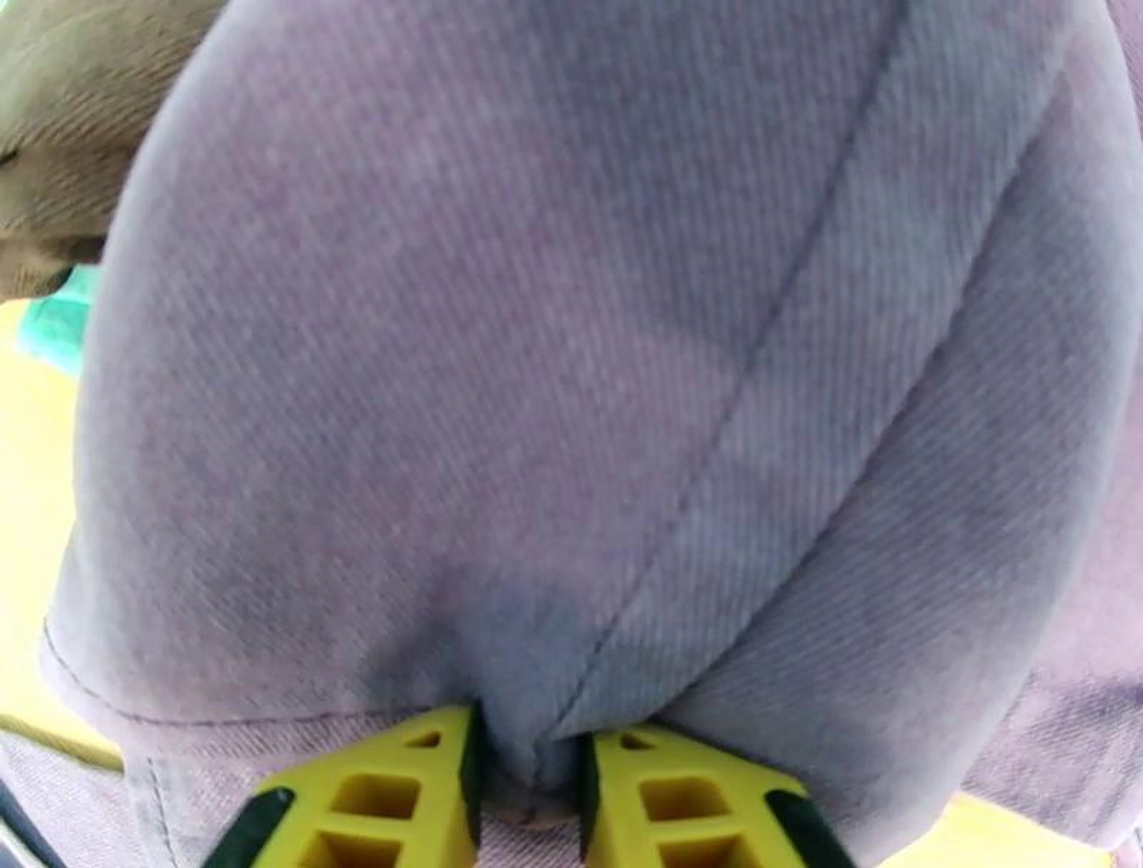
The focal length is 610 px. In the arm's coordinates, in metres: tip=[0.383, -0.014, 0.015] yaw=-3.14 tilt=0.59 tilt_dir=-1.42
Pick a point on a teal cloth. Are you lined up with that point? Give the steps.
Teal cloth: at (53, 327)
Where the gripper would land: (550, 733)
Gap right in the image ≈ -0.111 m
Gap up in the image ≈ 0.073 m
Image right, in the arm's axes = (cos(yaw), sin(yaw)) = (cos(-3.14), sin(-3.14)) = (-1.000, -0.002)
Image up, in the arm's axes = (-sin(yaw), cos(yaw)) = (0.002, -1.000)
Move = gap right * image right + gap up * image up = -0.111 * (-1.000, -0.002) + 0.073 * (0.002, -1.000) = (0.111, -0.073) m
New position = tip + move = (0.383, -0.014) + (0.111, -0.073) = (0.494, -0.087) m
Length of the move = sqrt(0.111^2 + (-0.073)^2) = 0.133 m
Lined up (within 0.02 m)? 0.133 >= 0.02, so no
